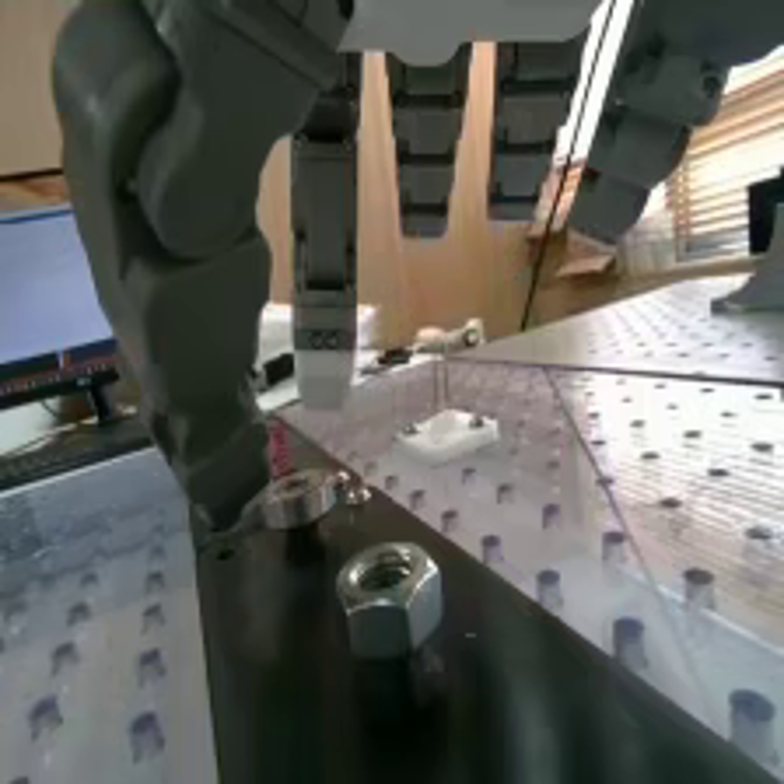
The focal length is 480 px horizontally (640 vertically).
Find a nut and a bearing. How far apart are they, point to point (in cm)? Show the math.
Nut: pixel (390, 600), depth ≈ 8.5 cm
Bearing: pixel (302, 502), depth ≈ 14.6 cm
Gap in the image plane ≈ 2.7 cm
Depth gap = 14.6 − 8.5 = 6.1 cm
Straight-line distance = √(gap in the image plane² + depth gap²) = √(2.7² + 6.1²) = 6.7 cm
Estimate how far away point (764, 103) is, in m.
2.201
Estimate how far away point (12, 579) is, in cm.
21.2
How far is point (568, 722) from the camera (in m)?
0.078
